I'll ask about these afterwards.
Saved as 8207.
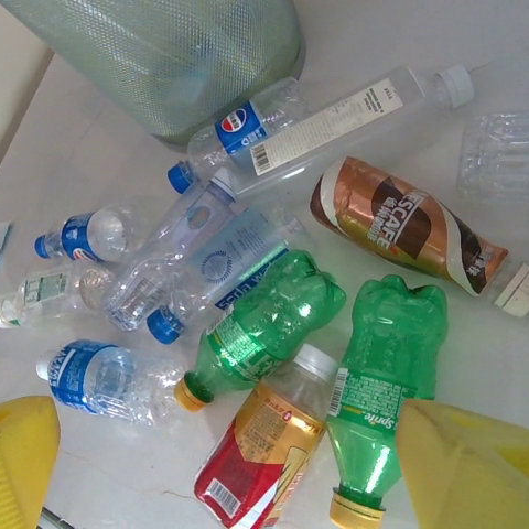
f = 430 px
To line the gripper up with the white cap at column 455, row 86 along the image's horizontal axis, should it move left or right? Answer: right
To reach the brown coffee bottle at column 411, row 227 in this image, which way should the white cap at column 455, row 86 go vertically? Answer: down
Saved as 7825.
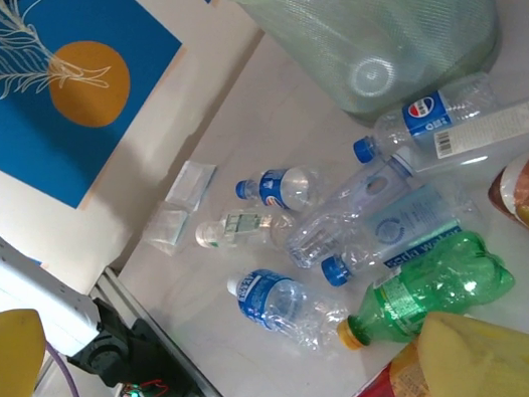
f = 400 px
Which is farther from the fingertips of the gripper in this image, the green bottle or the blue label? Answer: the blue label
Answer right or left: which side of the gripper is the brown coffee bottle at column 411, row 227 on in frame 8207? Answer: right
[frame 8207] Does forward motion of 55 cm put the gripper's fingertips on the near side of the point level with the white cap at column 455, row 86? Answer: no
